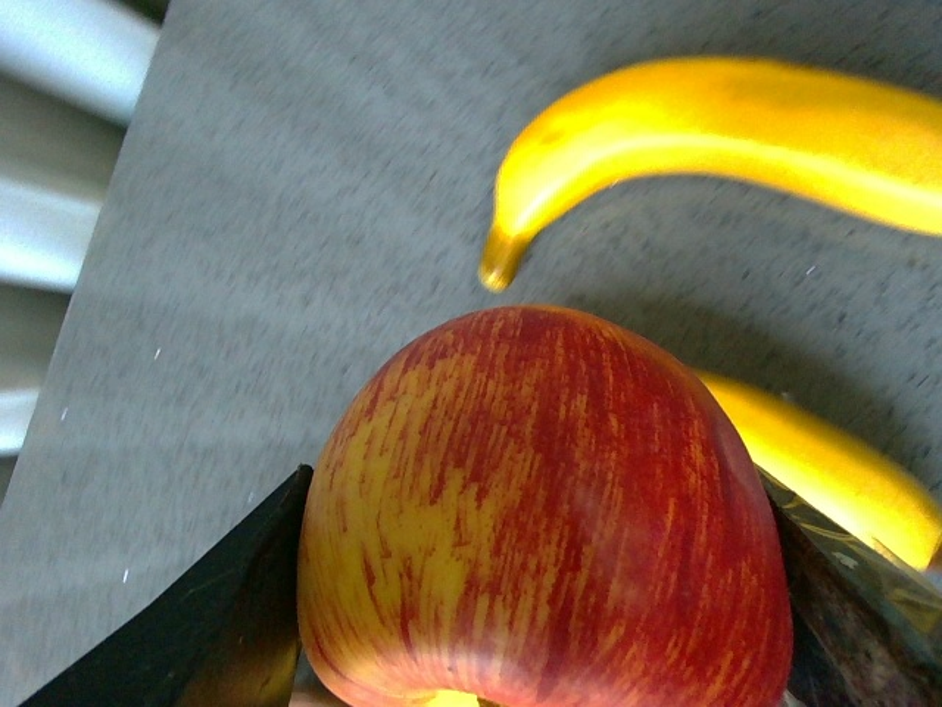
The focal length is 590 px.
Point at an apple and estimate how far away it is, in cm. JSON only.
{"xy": [540, 523], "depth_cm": 6.3}
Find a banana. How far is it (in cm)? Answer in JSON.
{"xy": [848, 143], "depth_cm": 18.9}
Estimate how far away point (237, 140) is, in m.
0.378
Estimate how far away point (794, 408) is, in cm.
19.9
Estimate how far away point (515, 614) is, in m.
0.060
